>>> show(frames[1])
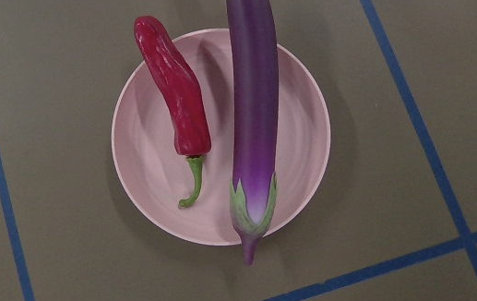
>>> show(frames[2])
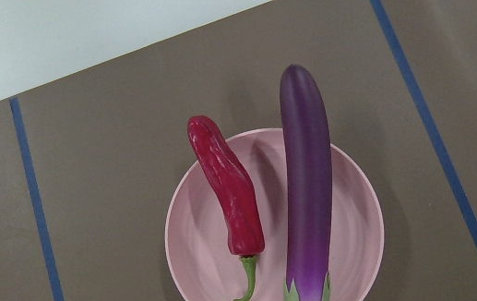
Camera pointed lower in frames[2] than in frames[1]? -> No.
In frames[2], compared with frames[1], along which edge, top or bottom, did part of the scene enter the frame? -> Top.
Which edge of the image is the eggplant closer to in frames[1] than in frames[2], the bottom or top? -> Top.
